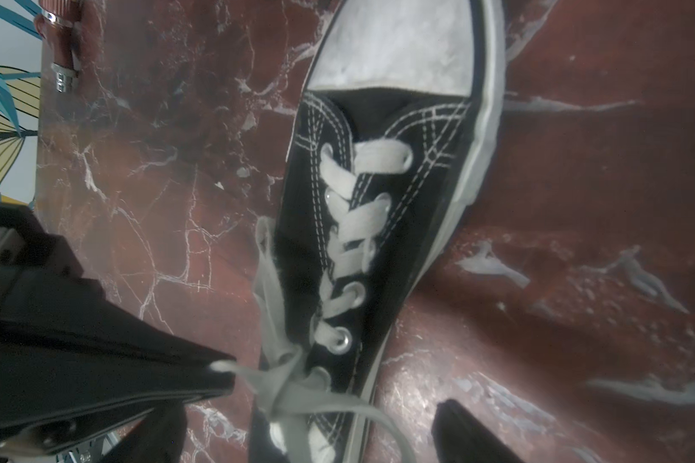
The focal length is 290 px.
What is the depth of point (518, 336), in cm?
11.7
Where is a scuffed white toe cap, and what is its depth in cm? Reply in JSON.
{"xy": [394, 43], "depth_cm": 9.9}
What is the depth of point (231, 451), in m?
0.221
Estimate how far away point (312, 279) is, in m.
0.141
